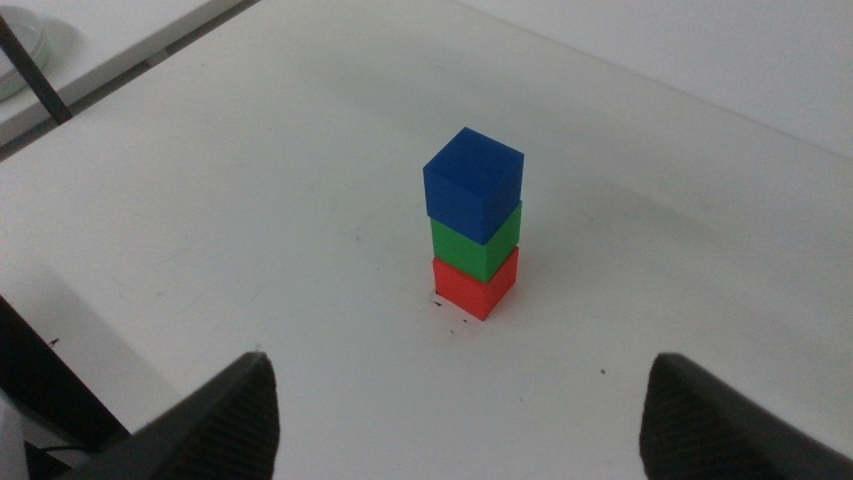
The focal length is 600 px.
Q: Within 2 cm, is the end effector aimed at the blue cube seen at (472, 174)? True or false?
A: False.
Q: What is the lateral distance, with direction, from the gripper tips to the green cube seen at (477, 259)?
A: Something like 2.9 cm to the right.
